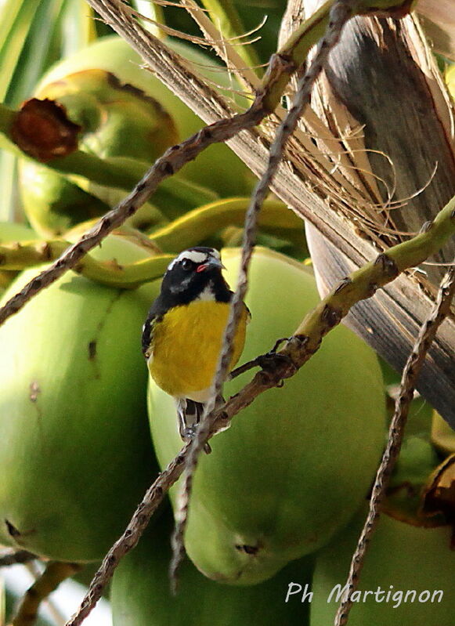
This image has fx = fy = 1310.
(1) Hey, how wide's the green coconut @ x=280, y=439?
A: 18.9 centimeters
B: 40.1 centimeters
Solution: A
(2) Would the bird perched on stem @ x=189, y=331 go between two walls 3 centimeters apart?
A: No
B: Yes
Solution: A
(3) I'd like the distance from the camera to the bird perched on stem @ x=189, y=331.
A: 36.9 centimeters
B: 9.8 centimeters
C: 71.4 centimeters
D: 19.0 centimeters
Solution: C
